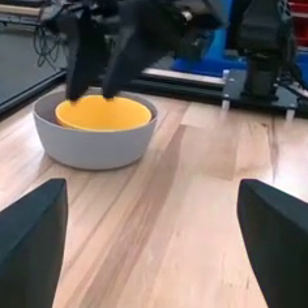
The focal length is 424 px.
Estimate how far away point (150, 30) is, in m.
0.340
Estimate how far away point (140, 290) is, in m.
0.342
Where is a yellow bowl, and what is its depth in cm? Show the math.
Position in the image: (103, 114)
Edges: (55, 112), (149, 112)
Apparent size = 149 − 55 = 94 px
Physical size ≈ 12.6 cm
Depth = focal length × physical size ÷ apparent size = 424 × 12.6 ÷ 94 = 56.8 cm
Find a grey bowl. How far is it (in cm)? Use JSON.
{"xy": [86, 148], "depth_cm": 50.7}
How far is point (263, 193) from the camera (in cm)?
9.4
